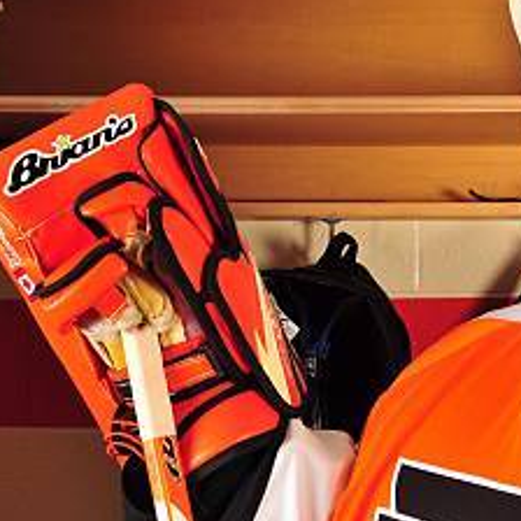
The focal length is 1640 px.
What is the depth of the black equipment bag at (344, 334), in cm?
218.9
